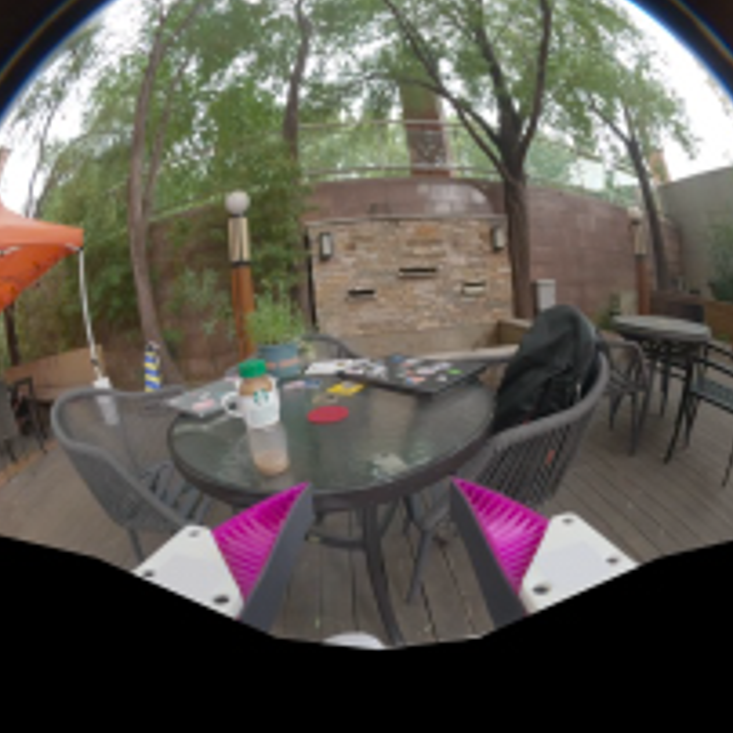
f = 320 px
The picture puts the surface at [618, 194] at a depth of 12.1 feet.
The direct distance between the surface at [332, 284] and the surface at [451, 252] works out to 5.2 feet.
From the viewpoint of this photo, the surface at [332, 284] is 12.5 feet away.
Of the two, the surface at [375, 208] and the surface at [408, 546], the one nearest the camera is the surface at [408, 546].
